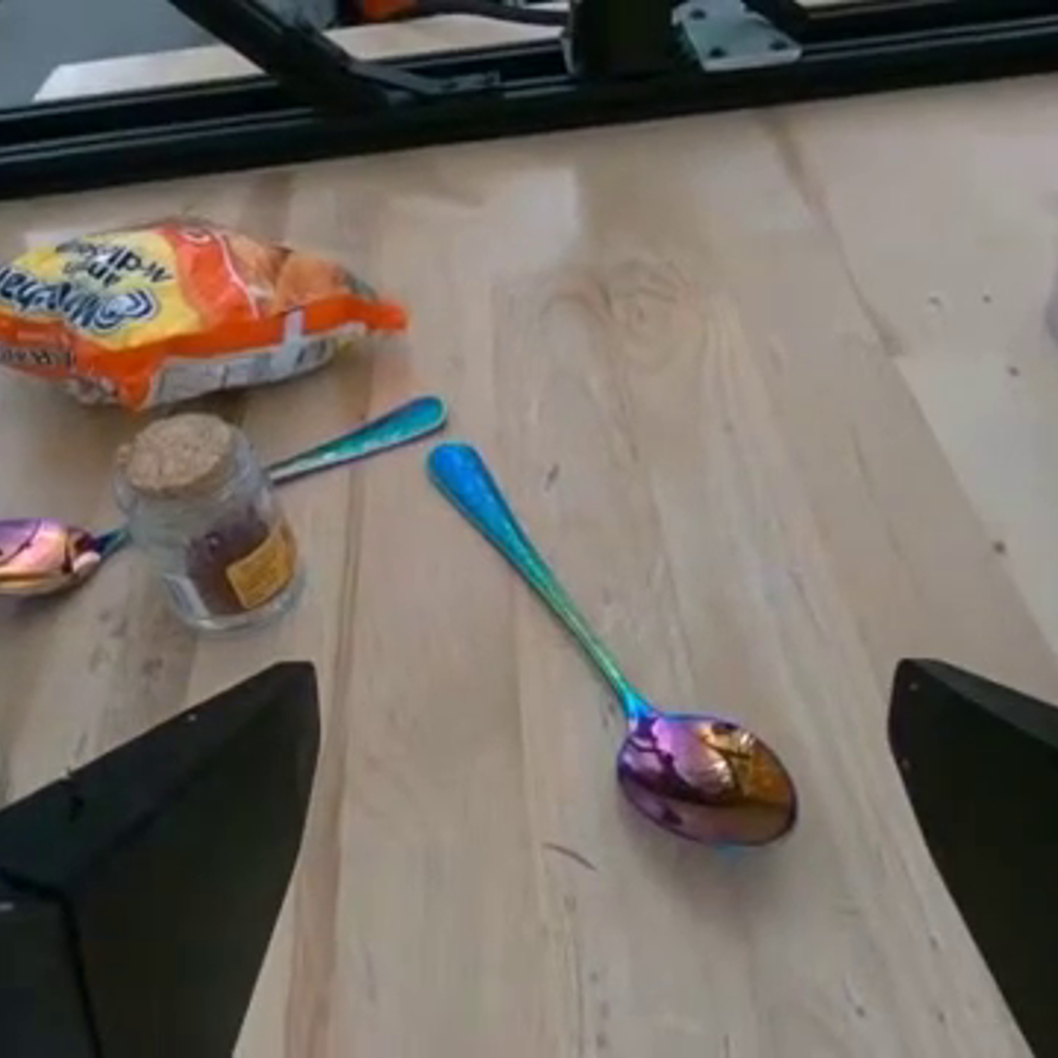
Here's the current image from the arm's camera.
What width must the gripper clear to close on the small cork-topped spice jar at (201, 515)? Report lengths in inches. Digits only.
1.4
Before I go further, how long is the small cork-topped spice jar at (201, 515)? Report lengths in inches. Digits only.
2.5
